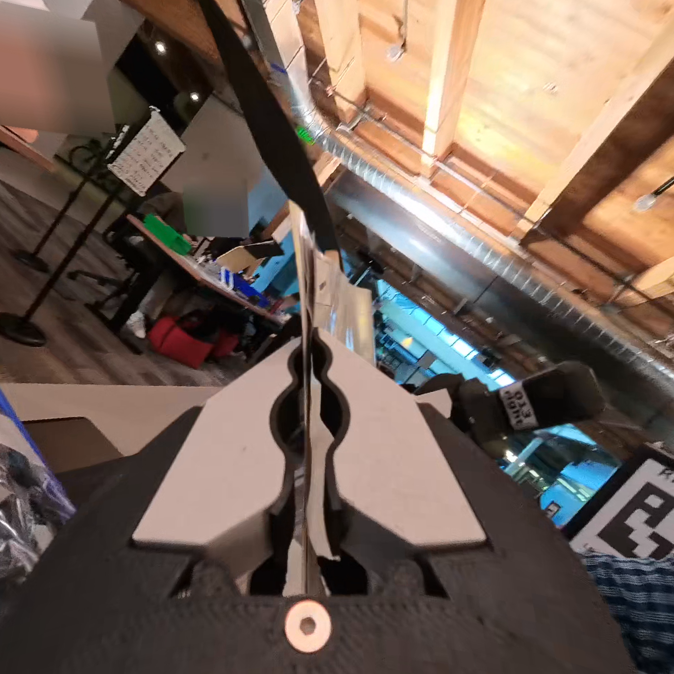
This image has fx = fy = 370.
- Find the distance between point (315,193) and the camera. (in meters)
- 0.270 m.
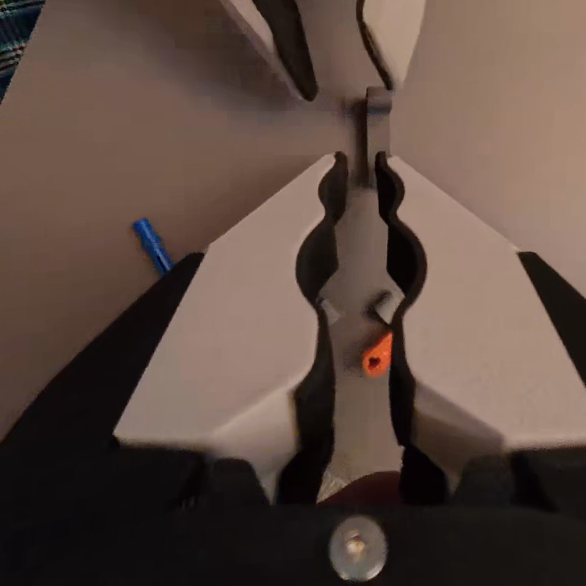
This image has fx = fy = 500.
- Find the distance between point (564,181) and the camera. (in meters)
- 0.154 m.
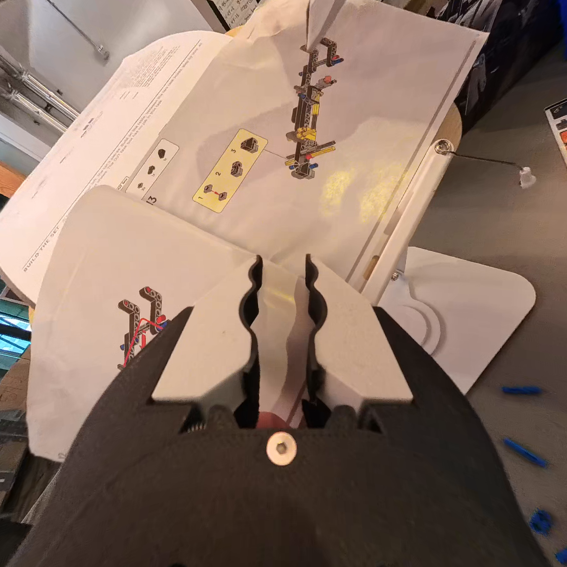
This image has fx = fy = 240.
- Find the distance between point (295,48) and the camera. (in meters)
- 0.205 m.
